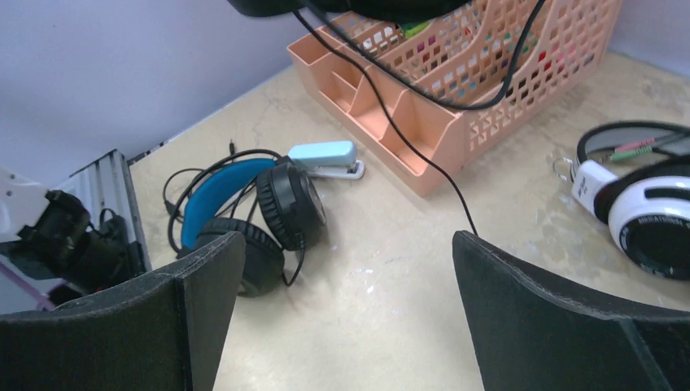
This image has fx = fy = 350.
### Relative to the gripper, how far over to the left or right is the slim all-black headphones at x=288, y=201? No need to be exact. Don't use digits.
Left by six centimetres

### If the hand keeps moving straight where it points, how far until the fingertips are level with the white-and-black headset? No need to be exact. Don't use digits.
Ten centimetres

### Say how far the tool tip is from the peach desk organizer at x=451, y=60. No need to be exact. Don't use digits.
Thirty-seven centimetres

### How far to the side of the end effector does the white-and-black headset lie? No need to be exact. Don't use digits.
Right by twenty-four centimetres

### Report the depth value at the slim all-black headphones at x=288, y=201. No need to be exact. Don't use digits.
Thirty-seven centimetres

